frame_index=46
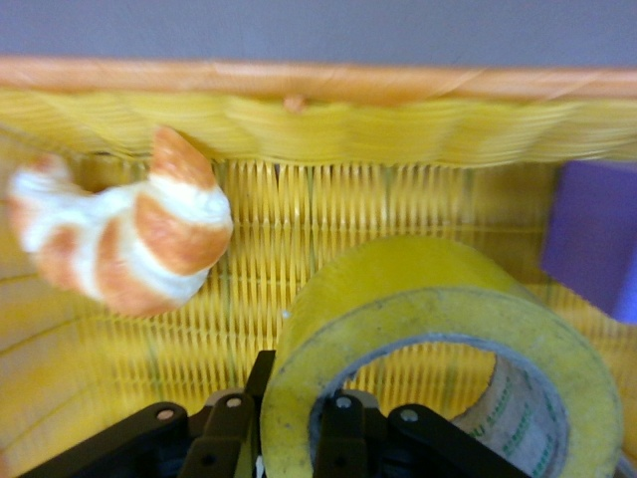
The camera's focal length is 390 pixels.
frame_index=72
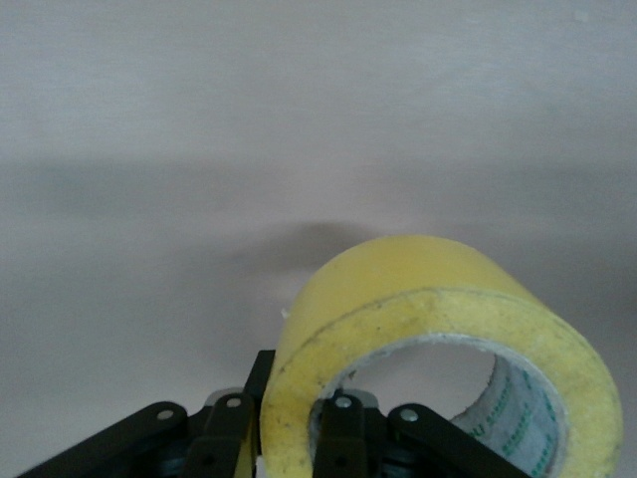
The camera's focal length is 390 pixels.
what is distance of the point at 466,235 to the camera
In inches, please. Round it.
Around 9 in.
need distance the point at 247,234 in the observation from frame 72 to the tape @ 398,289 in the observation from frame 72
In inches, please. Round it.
Around 5 in.
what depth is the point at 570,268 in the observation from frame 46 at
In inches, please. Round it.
Around 7 in.
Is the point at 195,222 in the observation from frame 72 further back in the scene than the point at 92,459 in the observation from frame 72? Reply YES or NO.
YES.
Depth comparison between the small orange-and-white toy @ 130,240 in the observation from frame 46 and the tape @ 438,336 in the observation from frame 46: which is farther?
The small orange-and-white toy.
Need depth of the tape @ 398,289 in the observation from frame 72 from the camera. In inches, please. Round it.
Around 4 in.
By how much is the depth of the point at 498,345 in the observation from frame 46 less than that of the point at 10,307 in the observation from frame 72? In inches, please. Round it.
5 in.
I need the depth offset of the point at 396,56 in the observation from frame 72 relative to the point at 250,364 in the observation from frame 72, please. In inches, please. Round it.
Around -2 in.
